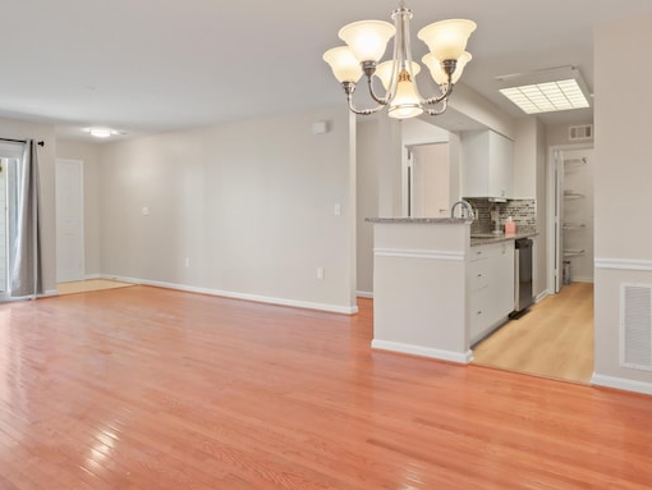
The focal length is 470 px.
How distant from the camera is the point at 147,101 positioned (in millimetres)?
5187

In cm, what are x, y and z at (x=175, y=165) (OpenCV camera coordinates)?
(-227, -121, 712)

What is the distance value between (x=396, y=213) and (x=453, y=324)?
4.22 feet

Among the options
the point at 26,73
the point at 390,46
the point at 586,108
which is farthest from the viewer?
the point at 586,108

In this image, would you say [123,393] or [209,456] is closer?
[209,456]

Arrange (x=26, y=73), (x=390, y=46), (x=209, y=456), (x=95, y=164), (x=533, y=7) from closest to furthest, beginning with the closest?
(x=209, y=456) < (x=533, y=7) < (x=390, y=46) < (x=26, y=73) < (x=95, y=164)

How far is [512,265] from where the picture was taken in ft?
16.1

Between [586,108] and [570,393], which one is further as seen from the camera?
[586,108]

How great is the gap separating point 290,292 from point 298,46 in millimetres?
3232

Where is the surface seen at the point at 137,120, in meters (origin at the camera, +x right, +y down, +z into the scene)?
(-2.51, -1.66, 6.27)

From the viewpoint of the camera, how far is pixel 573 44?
3291mm

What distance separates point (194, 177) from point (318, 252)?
8.01ft

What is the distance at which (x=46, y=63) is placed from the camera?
386 centimetres

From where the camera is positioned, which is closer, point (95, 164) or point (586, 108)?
point (586, 108)

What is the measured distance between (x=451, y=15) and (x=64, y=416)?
3.32 m

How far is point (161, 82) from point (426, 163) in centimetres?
387

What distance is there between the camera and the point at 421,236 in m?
3.71

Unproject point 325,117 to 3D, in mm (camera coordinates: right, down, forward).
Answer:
(-3, -1520, 5479)

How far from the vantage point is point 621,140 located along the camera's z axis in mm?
2882

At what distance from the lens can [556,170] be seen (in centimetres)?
644

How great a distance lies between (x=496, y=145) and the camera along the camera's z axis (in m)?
5.37

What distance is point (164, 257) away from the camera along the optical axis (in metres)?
7.38

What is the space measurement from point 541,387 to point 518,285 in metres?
2.23
